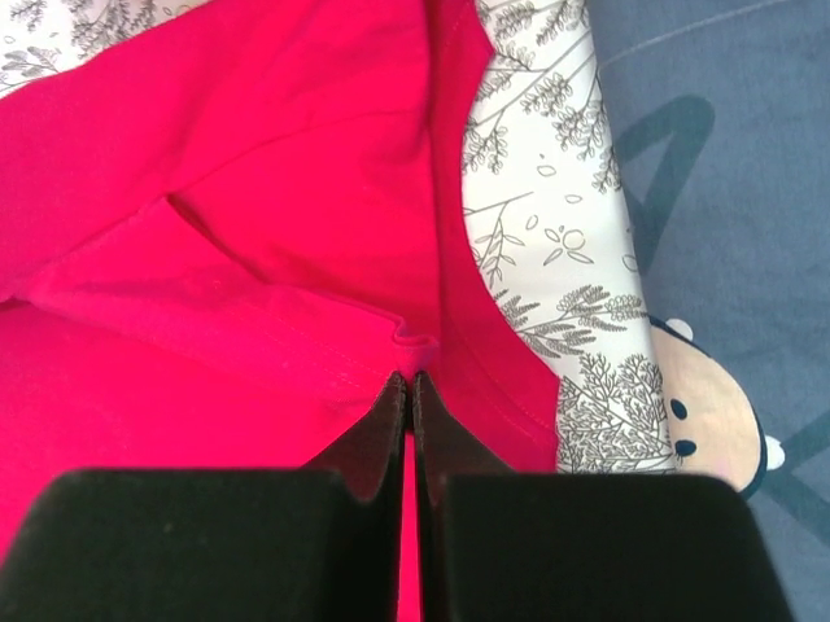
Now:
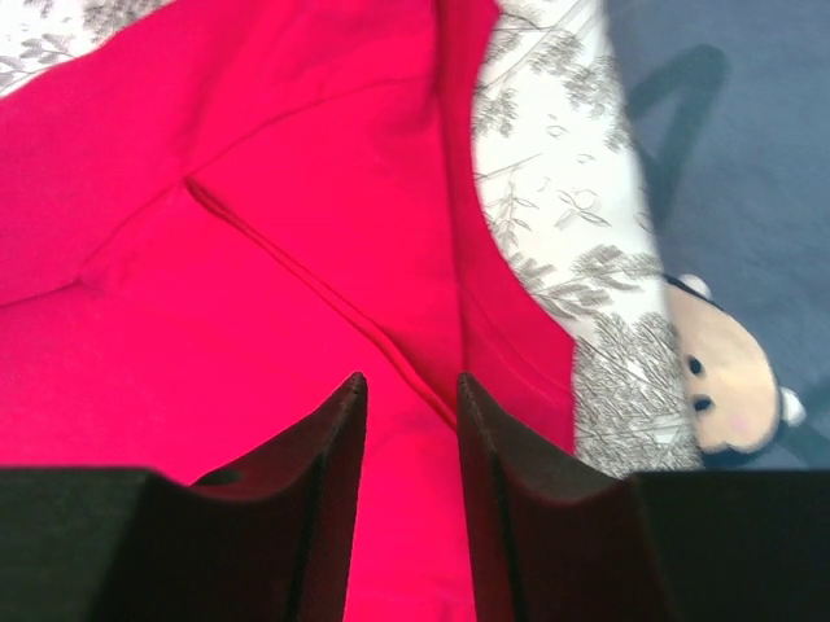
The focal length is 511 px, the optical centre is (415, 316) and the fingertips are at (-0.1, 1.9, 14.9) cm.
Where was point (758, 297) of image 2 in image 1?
[742, 343]
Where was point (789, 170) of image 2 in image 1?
[773, 221]
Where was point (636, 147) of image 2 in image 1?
[623, 190]
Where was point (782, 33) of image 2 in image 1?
[766, 89]
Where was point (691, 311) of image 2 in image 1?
[676, 355]
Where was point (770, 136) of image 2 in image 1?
[755, 187]
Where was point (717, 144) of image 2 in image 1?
[703, 191]
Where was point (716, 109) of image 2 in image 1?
[702, 157]
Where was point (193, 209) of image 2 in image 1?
[167, 229]
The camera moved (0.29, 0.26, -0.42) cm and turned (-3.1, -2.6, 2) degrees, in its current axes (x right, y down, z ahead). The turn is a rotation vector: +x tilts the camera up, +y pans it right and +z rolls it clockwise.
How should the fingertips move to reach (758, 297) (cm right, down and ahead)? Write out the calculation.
Same point in image 1: (742, 343)
Lens distortion: small
Corrected for the turn = (742, 343) rotated by (3.1, 2.6, -2) degrees = (776, 304)
Shift in x = 776 - 758 = 18 px
Pixels from centre = 776 - 415 = 361 px
Depth = (focal length · move right - pixels from centre · move ahead) / shift = (511 · 0.29 - 361 · (-0.42)) / 18 = (148.19 - (-151.62)) / 18 = 299.81 / 18 = 16.7 cm
Right of the camera = (x - centre x) · depth / focal length = (758 - 415) · 16.7 / 511 = 11.2 cm
Down from the camera = (y - centre y) · depth / focal length = (297 - 316) · 16.7 / 511 = -0.6 cm
From the fingertips = (right, down, depth) - fingertips = (11.2, -0.6, 16.7) - (-0.1, 1.9, 14.9) = (11.3, -2.5, 1.8) cm
Is that point where the fingertips would close? no
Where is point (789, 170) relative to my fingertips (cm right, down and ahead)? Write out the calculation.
Same point in image 1: (773, 221)
Lens distortion: small
Corrected for the turn = (773, 221) rotated by (3.1, 2.6, -2) degrees = (809, 175)
Shift in x = 809 - 789 = 20 px
Pixels from centre = 809 - 415 = 394 px
Depth = (focal length · move right - pixels from centre · move ahead) / shift = (511 · 0.29 - 394 · (-0.42)) / 20 = (148.19 - (-165.48)) / 20 = 313.67 / 20 = 15.7 cm
Right of the camera ≈ 11.7 cm
Down from the camera ≈ -4.6 cm
From the fingertips = (right, down, depth) - fingertips = (11.7, -4.6, 15.7) - (-0.1, 1.9, 14.9) = (11.8, -6.5, 0.8) cm
Is that point where the fingertips would close? no
